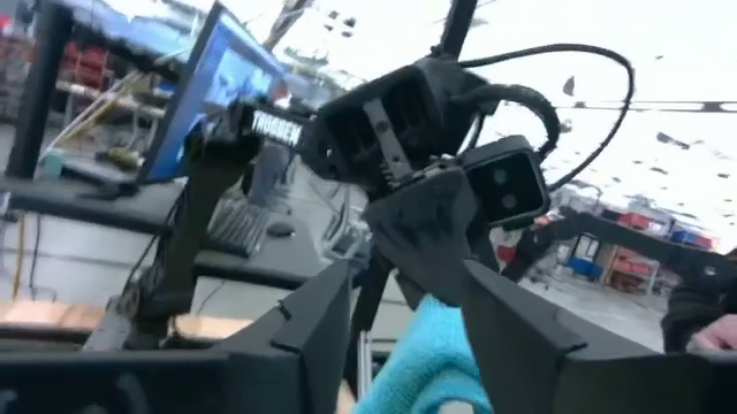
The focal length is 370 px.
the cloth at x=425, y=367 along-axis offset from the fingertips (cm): 1.3
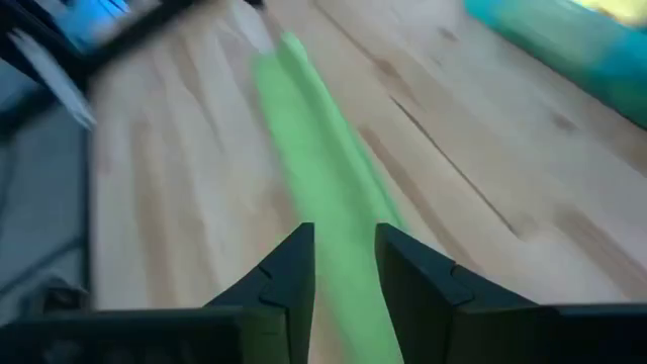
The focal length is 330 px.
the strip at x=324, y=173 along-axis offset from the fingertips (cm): 19.0
